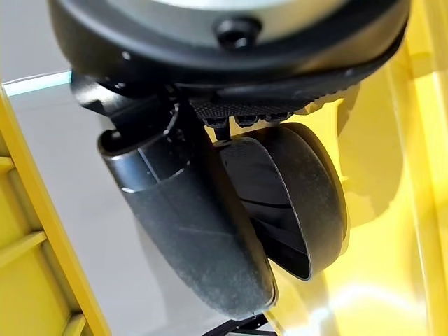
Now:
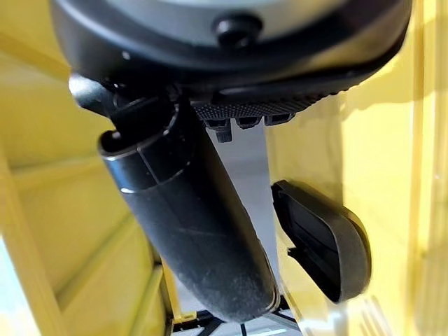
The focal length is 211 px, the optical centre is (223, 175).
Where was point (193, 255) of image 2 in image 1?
on the gripper
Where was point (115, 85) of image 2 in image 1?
on the gripper
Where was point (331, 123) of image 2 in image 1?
hidden
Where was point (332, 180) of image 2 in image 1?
hidden
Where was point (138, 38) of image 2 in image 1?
on the gripper
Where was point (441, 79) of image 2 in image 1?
out of view
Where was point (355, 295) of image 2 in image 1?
[330, 260]
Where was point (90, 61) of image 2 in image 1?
on the gripper
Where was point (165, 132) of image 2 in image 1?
on the gripper
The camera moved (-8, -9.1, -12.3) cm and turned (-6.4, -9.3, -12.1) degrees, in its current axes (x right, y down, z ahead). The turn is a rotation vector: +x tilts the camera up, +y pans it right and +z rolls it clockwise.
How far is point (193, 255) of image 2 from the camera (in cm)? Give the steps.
Same point in image 1: it moves with the camera, so can't triangulate
Depth ≈ 6.4 cm
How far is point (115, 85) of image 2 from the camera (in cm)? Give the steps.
Same point in image 1: it moves with the camera, so can't triangulate
Depth ≈ 5.0 cm
